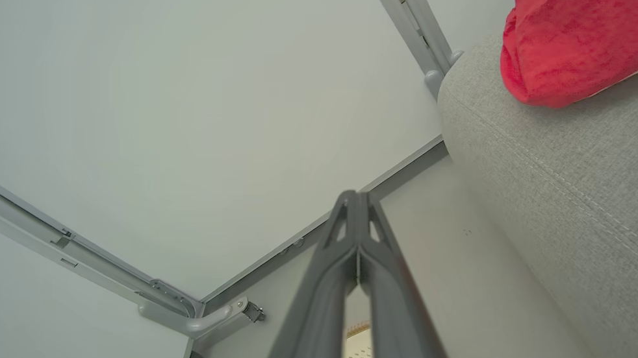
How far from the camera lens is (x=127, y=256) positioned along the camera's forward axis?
945 millimetres

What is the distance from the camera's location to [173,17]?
64.2 cm

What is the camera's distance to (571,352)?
0.40 m

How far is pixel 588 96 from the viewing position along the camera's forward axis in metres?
0.21

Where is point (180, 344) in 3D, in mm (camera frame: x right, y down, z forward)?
(-378, 454, 902)

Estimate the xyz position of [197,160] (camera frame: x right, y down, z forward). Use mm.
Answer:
(-293, -44, 802)

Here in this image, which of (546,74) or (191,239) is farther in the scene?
(191,239)

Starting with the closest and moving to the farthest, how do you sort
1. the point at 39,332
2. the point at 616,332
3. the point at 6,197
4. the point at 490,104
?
the point at 616,332, the point at 490,104, the point at 39,332, the point at 6,197

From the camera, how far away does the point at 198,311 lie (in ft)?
3.41

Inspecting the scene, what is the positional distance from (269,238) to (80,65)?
0.60m

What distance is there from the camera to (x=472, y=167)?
37.9 cm

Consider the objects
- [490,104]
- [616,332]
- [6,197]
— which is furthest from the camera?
[6,197]

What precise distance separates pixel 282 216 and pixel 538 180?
2.351ft

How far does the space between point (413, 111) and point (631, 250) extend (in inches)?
24.38

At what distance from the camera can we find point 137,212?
0.87m

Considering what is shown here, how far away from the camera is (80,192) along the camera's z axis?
0.83 meters

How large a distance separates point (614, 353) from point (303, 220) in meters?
0.74

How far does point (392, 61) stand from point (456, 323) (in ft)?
1.79

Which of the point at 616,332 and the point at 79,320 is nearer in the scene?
the point at 616,332

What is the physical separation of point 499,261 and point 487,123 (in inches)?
13.40

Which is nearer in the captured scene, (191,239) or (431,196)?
(431,196)

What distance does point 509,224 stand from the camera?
0.33m

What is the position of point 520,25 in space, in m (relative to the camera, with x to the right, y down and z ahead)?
(0.171, -0.131, 0.251)
